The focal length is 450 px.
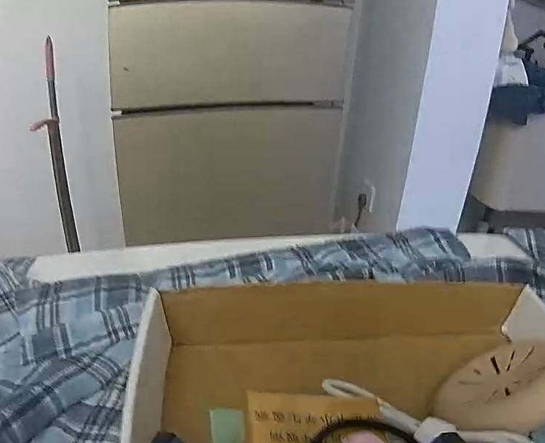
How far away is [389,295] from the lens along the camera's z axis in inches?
10.26

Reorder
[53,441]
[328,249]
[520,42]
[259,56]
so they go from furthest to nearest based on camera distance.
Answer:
[520,42] → [259,56] → [328,249] → [53,441]

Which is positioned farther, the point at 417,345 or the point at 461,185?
the point at 461,185

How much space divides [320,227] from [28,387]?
39.02 inches

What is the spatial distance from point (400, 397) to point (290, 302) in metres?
0.08

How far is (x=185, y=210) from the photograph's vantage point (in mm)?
1069

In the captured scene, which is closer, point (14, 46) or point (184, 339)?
point (184, 339)

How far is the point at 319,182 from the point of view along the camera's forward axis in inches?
43.70

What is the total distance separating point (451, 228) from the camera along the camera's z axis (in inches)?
55.16

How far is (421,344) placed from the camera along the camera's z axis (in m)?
0.27

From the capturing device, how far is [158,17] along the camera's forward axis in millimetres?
863

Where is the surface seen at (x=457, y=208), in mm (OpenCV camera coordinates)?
(589, -59, 1371)

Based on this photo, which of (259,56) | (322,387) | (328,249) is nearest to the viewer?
(322,387)

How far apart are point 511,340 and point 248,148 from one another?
0.83 metres

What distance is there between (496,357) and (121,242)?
60.37 inches

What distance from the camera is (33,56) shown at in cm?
124.0

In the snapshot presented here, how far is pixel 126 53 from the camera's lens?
88.1cm

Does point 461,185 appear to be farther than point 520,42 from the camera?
No

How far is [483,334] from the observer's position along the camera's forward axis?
27.8 centimetres

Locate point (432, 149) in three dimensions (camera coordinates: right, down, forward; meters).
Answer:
(0.457, -0.223, 1.254)

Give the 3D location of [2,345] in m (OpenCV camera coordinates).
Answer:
(-0.178, 0.070, 0.248)

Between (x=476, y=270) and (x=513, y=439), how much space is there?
199 mm

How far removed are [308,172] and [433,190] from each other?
45.7 centimetres
